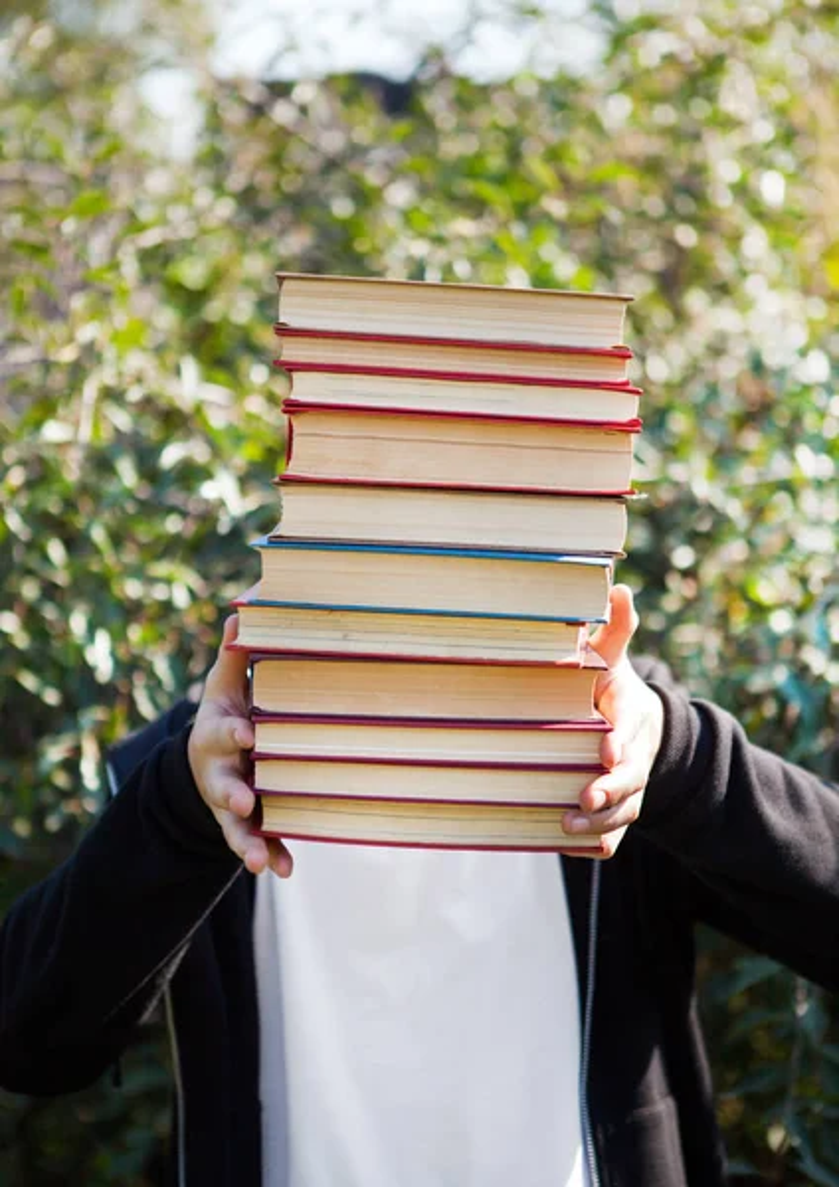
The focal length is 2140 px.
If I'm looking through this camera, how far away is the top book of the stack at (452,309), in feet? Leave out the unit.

4.1

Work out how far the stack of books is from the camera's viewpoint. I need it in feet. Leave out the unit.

4.0

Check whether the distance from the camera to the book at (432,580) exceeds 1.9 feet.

yep

